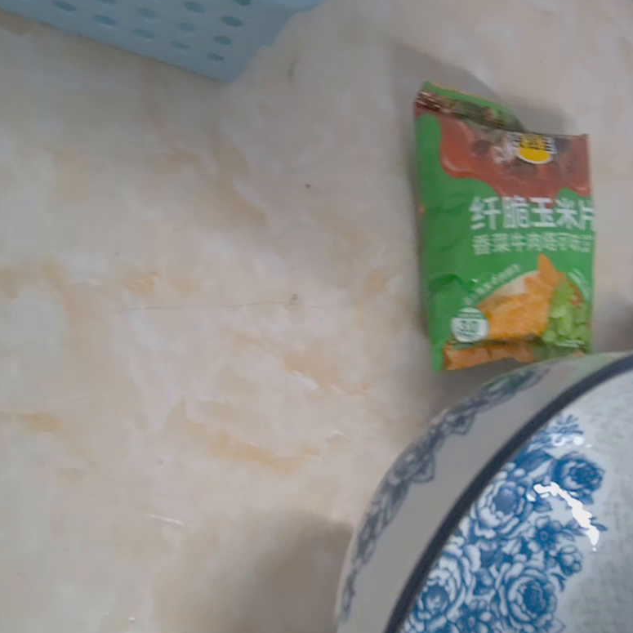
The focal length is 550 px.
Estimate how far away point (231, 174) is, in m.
0.274
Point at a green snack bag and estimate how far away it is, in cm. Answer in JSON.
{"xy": [508, 234], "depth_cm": 30.1}
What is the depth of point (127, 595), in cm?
26.5
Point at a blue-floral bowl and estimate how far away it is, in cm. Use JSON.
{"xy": [585, 590], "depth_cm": 15.0}
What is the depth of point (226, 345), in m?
0.278
